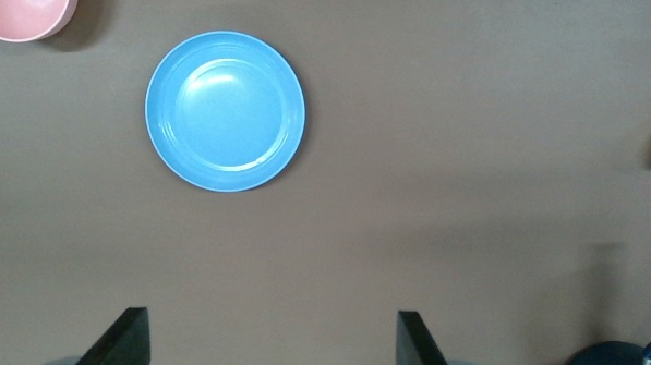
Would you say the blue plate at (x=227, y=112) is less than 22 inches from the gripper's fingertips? yes
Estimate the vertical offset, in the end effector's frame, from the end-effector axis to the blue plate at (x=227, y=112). 3.4 inches up
